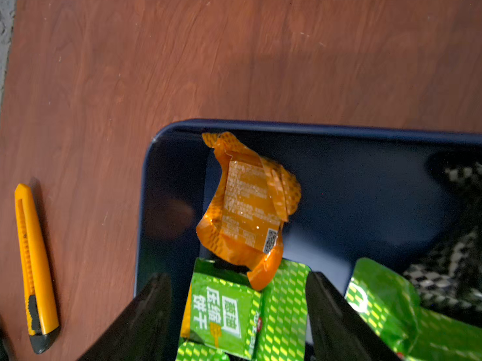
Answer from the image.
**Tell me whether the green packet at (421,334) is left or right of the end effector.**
Hmm, right.

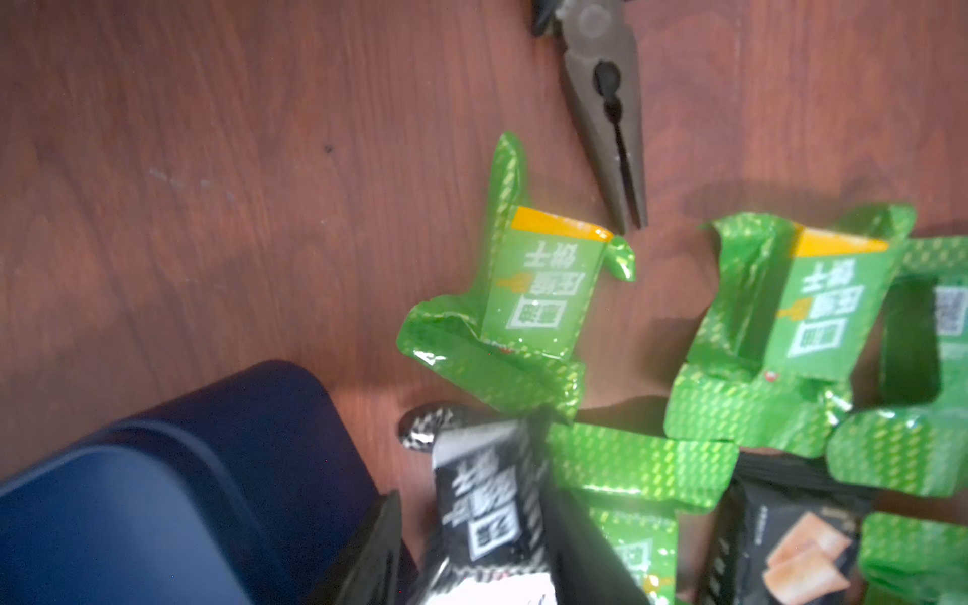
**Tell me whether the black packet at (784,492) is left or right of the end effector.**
Hmm, right.

